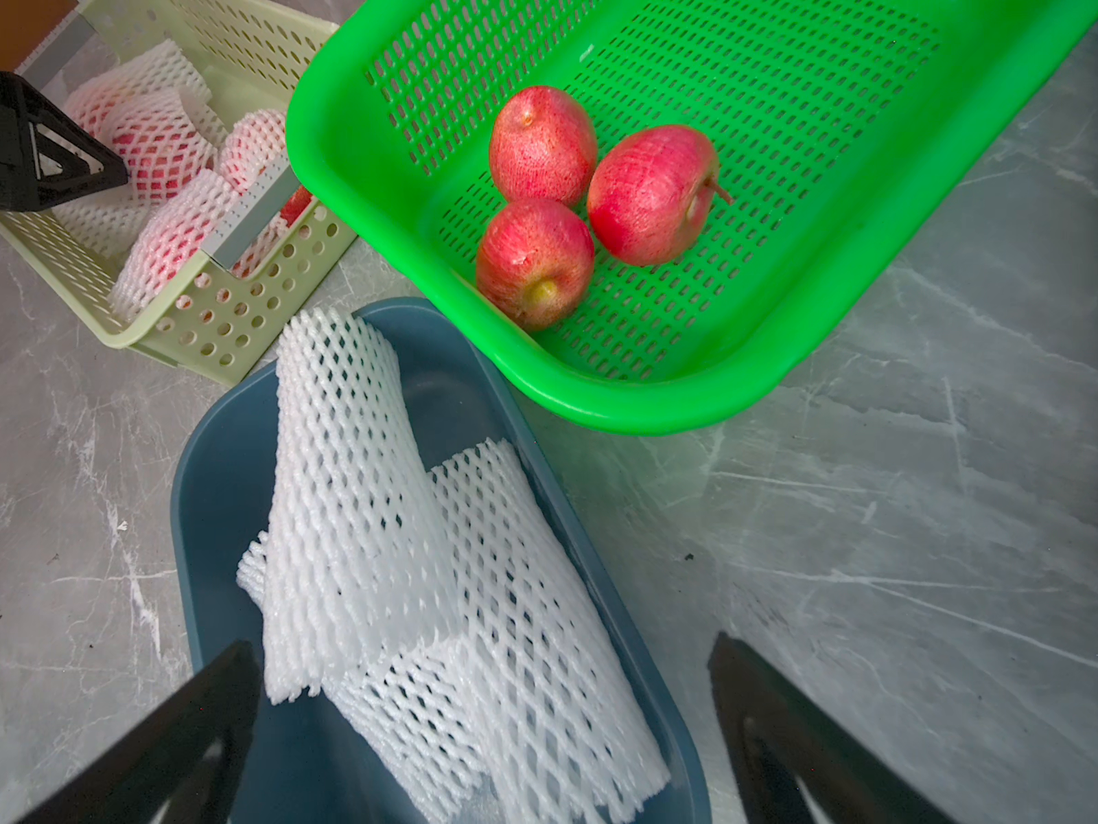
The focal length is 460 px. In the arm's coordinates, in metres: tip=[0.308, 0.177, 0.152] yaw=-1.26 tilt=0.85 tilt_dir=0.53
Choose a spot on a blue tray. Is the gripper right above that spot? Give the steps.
Blue tray: pixel (316, 776)
Where the gripper would land: (545, 632)
Offset right in the image ≈ -0.111 m
Offset up in the image ≈ -0.061 m
Image right, in the arm's axes = (cos(yaw), sin(yaw)) = (cos(-1.26), sin(-1.26)) = (0.306, -0.952)
Image up, in the arm's axes = (-sin(yaw), cos(yaw)) = (0.952, 0.306)
Move = offset right * image right + offset up * image up = -0.111 * (0.306, -0.952) + (-0.061) * (0.952, 0.306) = (-0.092, 0.087) m
New position = tip + move = (0.308, 0.177) + (-0.092, 0.087) = (0.216, 0.264) m
Length of the move = sqrt((-0.092)^2 + 0.087^2) = 0.127 m
Lined up (within 0.02 m)? 0.127 >= 0.02, so no
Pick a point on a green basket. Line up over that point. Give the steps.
Green basket: pixel (851, 101)
Where the gripper would land: (545, 632)
Offset right in the image ≈ 0.180 m
Offset up in the image ≈ 0.260 m
Image right, in the arm's axes = (cos(yaw), sin(yaw)) = (cos(-1.26), sin(-1.26)) = (0.306, -0.952)
Image up, in the arm's axes = (-sin(yaw), cos(yaw)) = (0.952, 0.306)
Move = offset right * image right + offset up * image up = 0.180 * (0.306, -0.952) + 0.260 * (0.952, 0.306) = (0.303, -0.092) m
New position = tip + move = (0.308, 0.177) + (0.303, -0.092) = (0.611, 0.085) m
Length of the move = sqrt(0.303^2 + (-0.092)^2) = 0.317 m
Lined up before the move (within 0.02 m)? 0.317 >= 0.02, so no
